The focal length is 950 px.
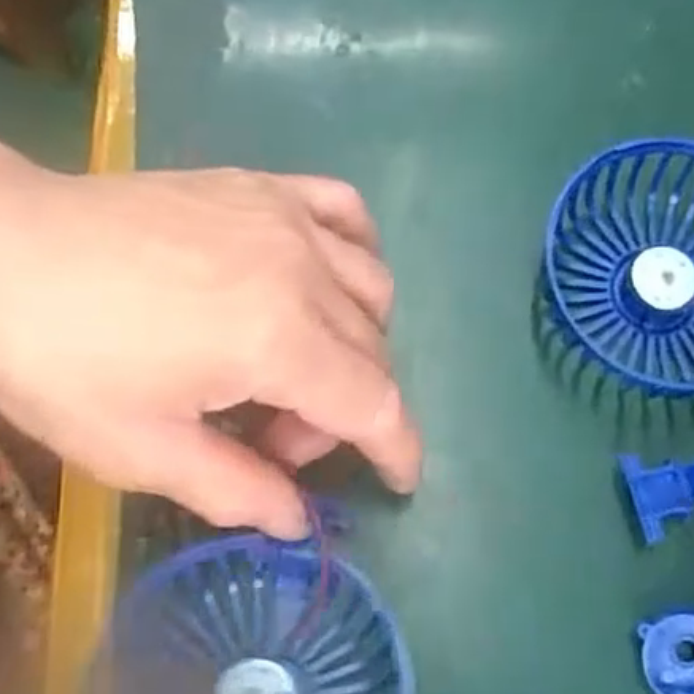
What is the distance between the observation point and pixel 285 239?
248 millimetres

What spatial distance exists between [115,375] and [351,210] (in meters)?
0.097

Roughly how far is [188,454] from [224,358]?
39 mm

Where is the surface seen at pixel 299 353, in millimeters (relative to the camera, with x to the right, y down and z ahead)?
(-11, 2, 240)

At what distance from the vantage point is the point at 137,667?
0.302 m

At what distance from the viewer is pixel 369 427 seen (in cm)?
26.0

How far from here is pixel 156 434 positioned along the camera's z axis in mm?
250

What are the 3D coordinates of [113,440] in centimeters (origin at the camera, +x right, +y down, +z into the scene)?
(-5.7, 2.4, 24.6)

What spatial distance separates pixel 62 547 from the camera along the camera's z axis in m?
0.316

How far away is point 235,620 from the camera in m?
0.305

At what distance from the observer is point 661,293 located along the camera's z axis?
1.055 feet

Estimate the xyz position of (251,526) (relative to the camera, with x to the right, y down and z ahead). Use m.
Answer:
(-0.027, 0.053, 0.282)

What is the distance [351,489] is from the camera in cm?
34.9

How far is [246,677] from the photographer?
0.947 ft

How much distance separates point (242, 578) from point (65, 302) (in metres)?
0.118

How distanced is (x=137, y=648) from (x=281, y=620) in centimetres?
4.4
